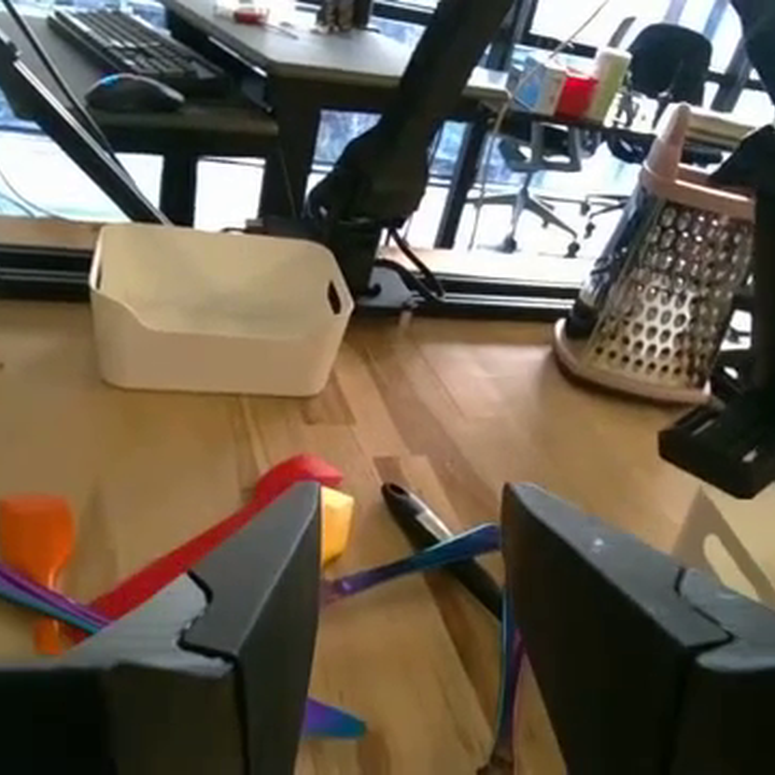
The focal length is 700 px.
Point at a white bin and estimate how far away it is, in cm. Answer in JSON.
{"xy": [220, 304], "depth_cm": 63.4}
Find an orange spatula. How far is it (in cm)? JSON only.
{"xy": [33, 515], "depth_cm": 40.3}
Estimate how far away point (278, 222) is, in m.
0.790
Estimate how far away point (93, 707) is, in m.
0.034
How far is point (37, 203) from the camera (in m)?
2.408
